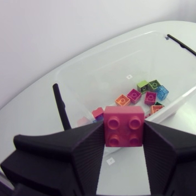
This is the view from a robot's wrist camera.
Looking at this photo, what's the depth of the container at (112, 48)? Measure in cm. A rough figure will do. 26 centimeters.
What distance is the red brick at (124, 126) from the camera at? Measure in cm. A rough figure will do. 9 centimeters.
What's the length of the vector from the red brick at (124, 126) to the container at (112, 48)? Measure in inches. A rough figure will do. 8 inches.
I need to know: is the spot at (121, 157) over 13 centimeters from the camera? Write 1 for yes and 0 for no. 1
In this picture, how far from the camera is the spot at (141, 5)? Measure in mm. 514 millimeters.
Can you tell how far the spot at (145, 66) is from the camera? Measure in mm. 330 millimeters.
